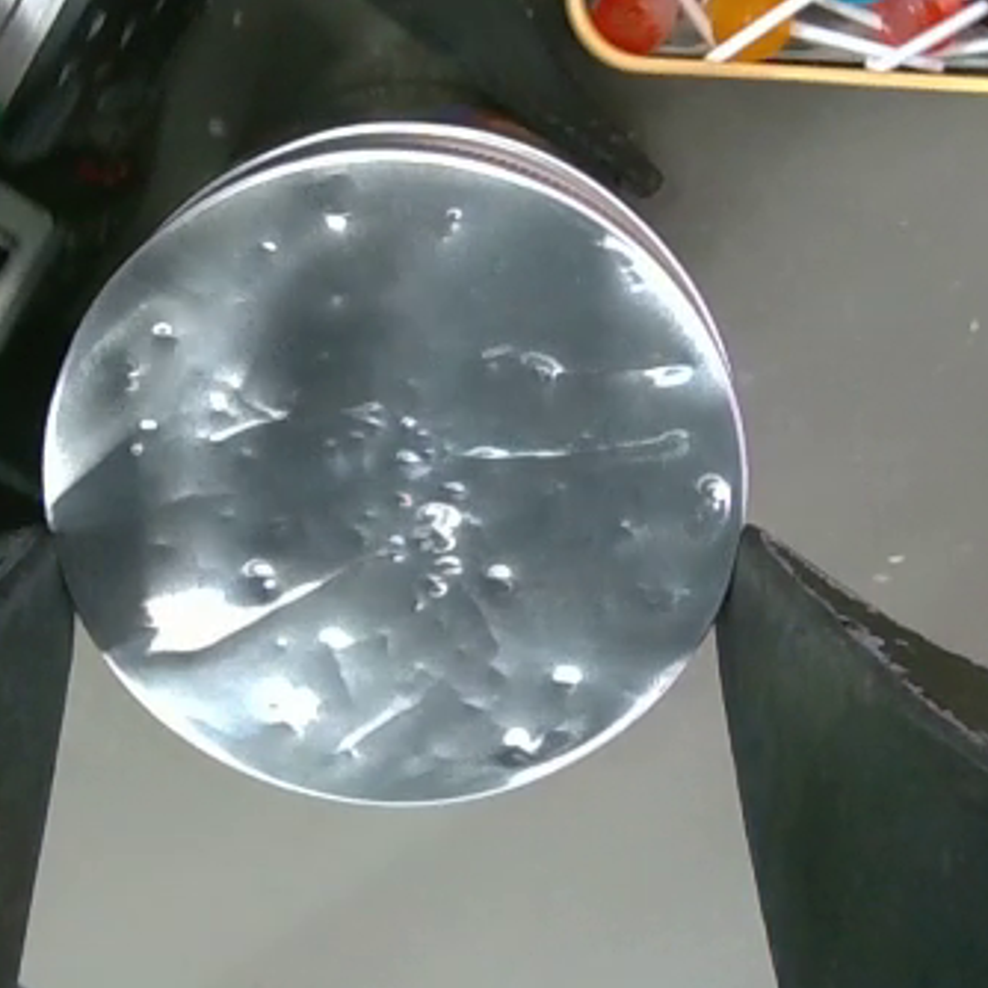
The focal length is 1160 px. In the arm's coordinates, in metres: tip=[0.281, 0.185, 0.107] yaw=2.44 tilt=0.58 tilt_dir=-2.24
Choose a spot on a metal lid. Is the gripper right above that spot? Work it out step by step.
Metal lid: pixel (397, 433)
Spot straight below the gripper: (405, 554)
Gap right in the image ≈ -0.001 m
Gap up in the image ≈ 0.020 m
Image right, in the arm's axes = (cos(yaw), sin(yaw)) = (cos(2.44), sin(2.44)) = (-0.764, 0.645)
Image up, in the arm's axes = (-sin(yaw), cos(yaw)) = (-0.645, -0.764)
Move = gap right × image right + gap up × image up = -0.001 × (-0.764, 0.645) + 0.020 × (-0.645, -0.764) = (-0.012, -0.016) m
Goal = tip + move = (0.281, 0.185) + (-0.012, -0.016) = (0.269, 0.169) m
Length of the move = √((-0.012)² + (-0.016)²) = 0.02000 m
Lined up (within 0.02 m)? 0.02000 ≥ 0.02, so no
